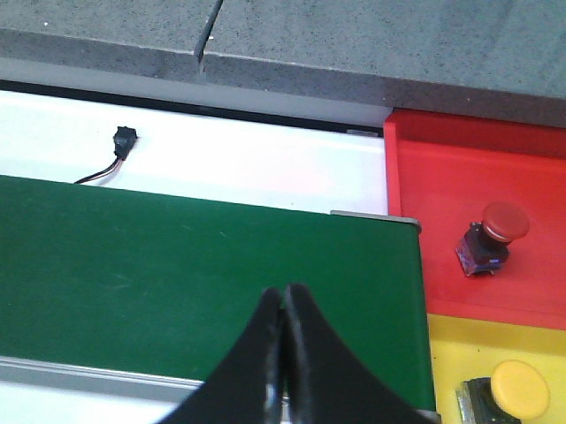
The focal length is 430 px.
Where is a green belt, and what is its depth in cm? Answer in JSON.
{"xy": [178, 275], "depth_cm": 33.4}
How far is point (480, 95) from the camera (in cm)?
45.8
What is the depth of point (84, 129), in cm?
51.3
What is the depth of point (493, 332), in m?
0.372
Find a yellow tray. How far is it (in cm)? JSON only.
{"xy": [460, 354], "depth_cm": 37.8}
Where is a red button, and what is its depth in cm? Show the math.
Position in the image: (494, 235)
Edge pixels: (496, 239), (513, 205)
Apparent span = √((513 - 496)² + (239 - 205)²) = 38 px
Real span ≈ 3.5 cm
Distance from the camera = focal length · real span / apparent span = 430 · 3.5 / 38 = 39.6 cm
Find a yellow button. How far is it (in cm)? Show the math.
Position in the image: (513, 392)
Edge pixels: (501, 408), (538, 372)
Apparent span = √((538 - 501)² + (408 - 372)²) = 52 px
Real span ≈ 3.6 cm
Distance from the camera = focal length · real span / apparent span = 430 · 3.6 / 52 = 29.8 cm
